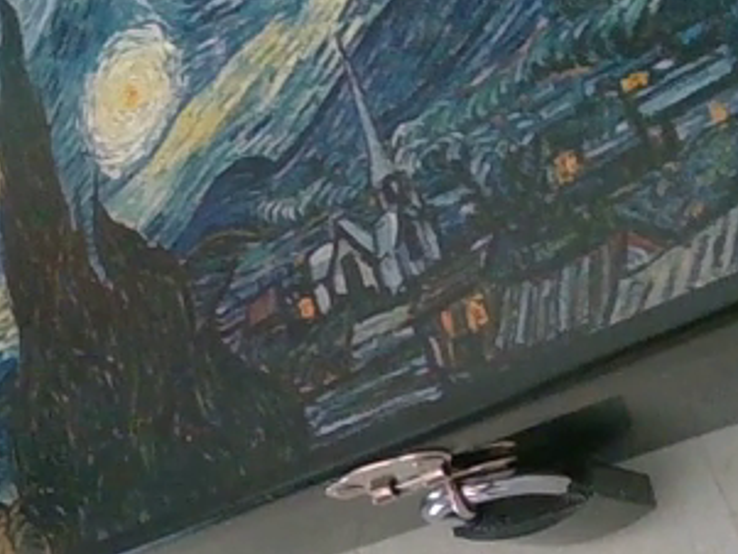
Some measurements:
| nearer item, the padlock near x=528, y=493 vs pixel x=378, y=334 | pixel x=378, y=334 |
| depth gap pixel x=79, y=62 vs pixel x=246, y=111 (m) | 0.035 |
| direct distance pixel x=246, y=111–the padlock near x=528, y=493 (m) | 0.087 |
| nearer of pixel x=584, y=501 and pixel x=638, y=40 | pixel x=638, y=40 |
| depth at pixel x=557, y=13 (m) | 0.142 |
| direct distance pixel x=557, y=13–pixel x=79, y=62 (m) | 0.114 |
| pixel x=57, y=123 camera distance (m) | 0.213 |
